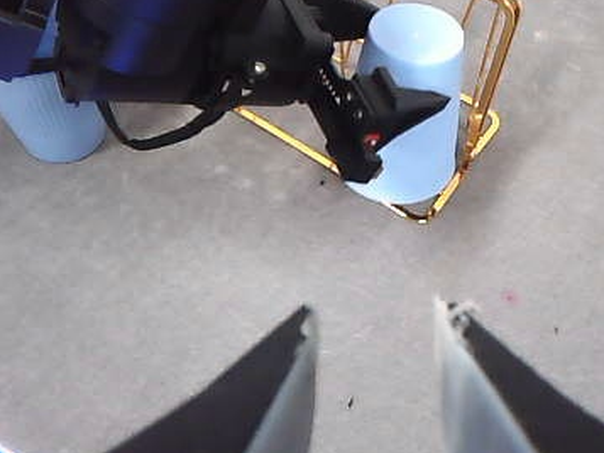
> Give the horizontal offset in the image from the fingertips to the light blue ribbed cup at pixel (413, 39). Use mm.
13 mm to the right.
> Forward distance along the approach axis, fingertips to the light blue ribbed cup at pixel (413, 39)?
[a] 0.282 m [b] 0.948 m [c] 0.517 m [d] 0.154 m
a
